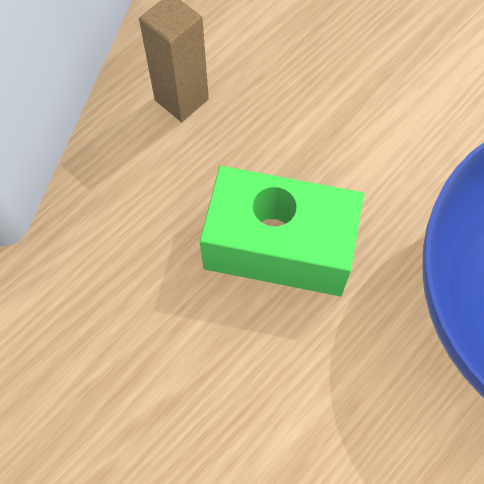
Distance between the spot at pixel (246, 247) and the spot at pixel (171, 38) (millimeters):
94
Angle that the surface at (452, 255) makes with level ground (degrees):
43
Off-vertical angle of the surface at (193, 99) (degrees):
0
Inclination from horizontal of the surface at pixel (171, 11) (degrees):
0
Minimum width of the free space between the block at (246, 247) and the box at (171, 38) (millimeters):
47
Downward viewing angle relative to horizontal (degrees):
65
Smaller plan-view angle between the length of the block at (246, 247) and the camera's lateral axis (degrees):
12
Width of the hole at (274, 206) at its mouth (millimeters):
19
